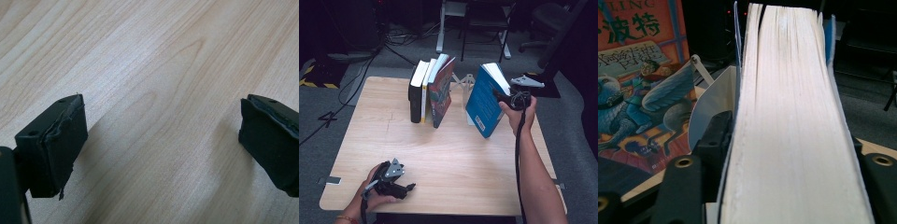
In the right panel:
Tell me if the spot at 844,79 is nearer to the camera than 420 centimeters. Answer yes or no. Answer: yes
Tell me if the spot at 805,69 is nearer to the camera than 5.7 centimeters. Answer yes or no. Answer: no
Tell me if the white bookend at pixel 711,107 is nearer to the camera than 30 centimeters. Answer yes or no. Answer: yes
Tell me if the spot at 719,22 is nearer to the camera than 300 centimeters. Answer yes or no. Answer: yes
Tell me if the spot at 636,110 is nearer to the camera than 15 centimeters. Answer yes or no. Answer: no
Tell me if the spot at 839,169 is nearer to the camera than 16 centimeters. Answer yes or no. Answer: yes
